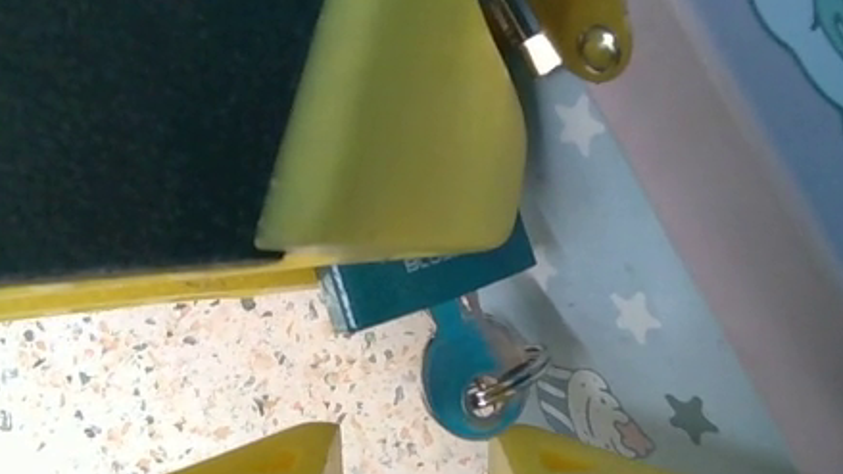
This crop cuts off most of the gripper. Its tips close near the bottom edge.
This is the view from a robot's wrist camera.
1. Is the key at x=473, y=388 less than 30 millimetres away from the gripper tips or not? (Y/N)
Y
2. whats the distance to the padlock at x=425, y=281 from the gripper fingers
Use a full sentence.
Right now, the padlock at x=425, y=281 is 0.027 metres from the gripper tips.
